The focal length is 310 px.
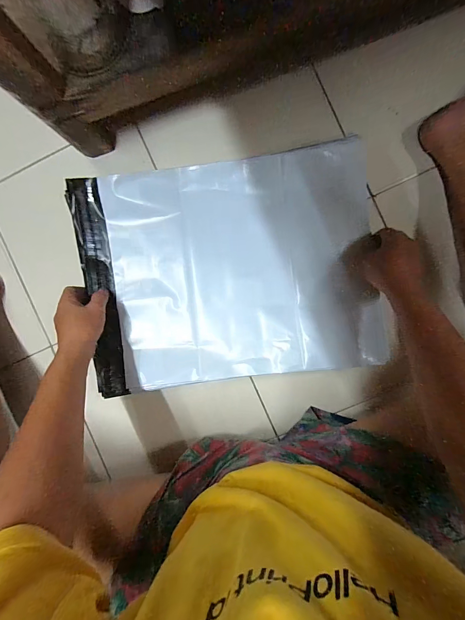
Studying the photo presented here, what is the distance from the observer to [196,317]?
51.4 cm

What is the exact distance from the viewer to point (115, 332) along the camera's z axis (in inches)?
20.24

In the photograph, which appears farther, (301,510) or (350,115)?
(350,115)

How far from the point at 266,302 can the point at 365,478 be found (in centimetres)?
27.3

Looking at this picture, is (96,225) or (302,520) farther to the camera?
(96,225)

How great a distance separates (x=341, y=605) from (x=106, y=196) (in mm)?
544

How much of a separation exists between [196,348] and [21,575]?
1.065ft

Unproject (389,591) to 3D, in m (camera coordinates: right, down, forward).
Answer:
(0.104, 0.186, 0.204)

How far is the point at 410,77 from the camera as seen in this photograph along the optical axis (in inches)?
18.81

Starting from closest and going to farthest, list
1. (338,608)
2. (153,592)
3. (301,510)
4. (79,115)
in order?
(338,608) → (153,592) → (301,510) → (79,115)

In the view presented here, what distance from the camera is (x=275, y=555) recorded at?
24.2 centimetres

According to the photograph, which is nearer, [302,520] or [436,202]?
[302,520]

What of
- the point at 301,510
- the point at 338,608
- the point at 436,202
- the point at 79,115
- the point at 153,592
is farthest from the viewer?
the point at 436,202

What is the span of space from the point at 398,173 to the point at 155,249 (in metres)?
0.41

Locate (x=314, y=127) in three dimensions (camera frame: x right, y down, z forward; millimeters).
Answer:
(136, -303, 512)

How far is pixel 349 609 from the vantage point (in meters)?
0.19

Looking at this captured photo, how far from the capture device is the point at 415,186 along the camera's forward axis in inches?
19.21

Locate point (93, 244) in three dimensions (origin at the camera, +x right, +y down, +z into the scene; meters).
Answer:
(-0.227, -0.106, 0.502)

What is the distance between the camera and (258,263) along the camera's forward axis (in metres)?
0.50

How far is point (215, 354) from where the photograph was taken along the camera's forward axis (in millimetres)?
509

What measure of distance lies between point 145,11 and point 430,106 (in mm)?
440

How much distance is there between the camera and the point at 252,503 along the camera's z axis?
1.048 ft

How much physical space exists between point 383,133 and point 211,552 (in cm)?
60.7
